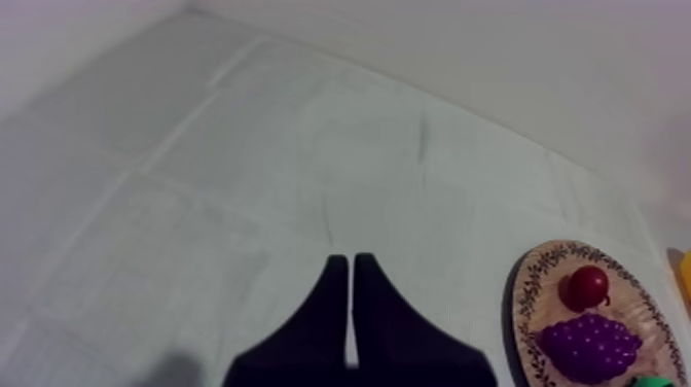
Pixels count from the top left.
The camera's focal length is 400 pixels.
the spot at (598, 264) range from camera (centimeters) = 45
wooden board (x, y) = (629, 289)
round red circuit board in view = no
